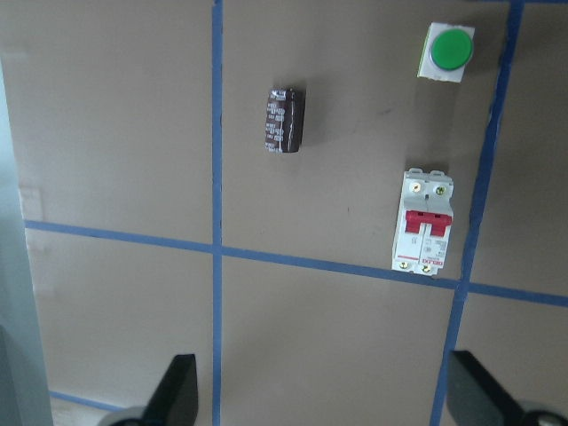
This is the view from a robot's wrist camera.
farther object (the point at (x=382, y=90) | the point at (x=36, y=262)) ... the point at (x=36, y=262)
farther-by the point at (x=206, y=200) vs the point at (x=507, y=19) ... 4 inches
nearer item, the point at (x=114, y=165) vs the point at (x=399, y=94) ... the point at (x=399, y=94)
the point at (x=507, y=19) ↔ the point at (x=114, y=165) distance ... 14 inches
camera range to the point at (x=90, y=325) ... 19 inches
